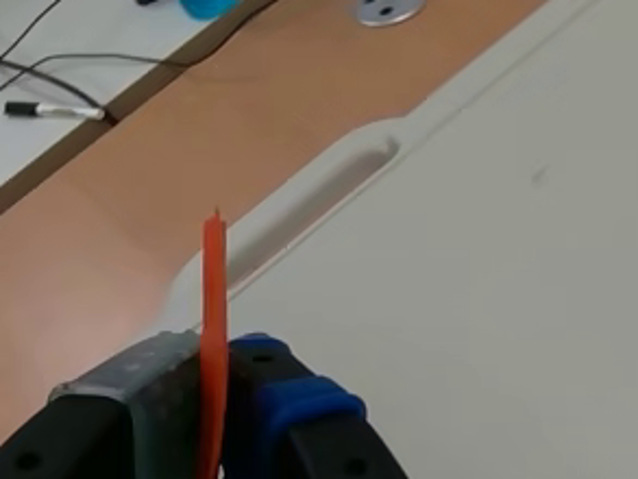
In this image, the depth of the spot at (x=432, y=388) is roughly 11.4 inches.
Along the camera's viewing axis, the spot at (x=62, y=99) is 34.9 inches out.
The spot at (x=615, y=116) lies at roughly 13.5 inches from the camera.
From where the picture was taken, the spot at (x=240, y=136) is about 30.6 inches away.
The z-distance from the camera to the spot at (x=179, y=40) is 34.8 inches.
